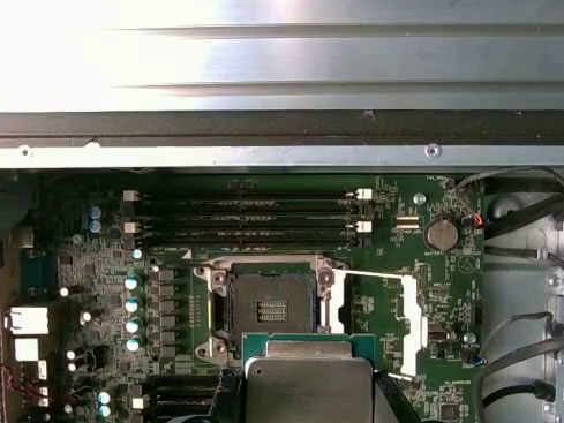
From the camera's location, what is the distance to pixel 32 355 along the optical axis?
280 mm

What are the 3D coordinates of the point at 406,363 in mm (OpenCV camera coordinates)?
(73, 89, 261)

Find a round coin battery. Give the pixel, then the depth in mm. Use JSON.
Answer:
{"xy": [444, 233], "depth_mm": 301}

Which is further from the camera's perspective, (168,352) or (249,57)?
(249,57)

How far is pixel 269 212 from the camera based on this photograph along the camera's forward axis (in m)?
0.305

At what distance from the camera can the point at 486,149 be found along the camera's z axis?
6.15 inches

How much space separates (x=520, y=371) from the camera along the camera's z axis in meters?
0.318

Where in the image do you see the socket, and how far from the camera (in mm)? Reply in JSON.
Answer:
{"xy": [264, 304], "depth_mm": 305}

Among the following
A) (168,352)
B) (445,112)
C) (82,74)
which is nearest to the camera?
(445,112)

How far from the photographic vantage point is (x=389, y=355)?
306 mm

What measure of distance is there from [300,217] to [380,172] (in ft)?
0.198

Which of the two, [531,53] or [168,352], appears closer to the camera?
[168,352]

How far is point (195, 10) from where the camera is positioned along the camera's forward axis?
0.329 m

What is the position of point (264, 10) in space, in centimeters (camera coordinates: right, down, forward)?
(-1.2, -14.1, 33.0)

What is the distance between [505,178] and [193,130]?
251 mm

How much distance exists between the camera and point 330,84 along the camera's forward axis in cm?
33.0

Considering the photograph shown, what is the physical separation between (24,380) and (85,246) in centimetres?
9.5

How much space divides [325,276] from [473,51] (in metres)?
0.193

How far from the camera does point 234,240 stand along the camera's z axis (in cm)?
30.6
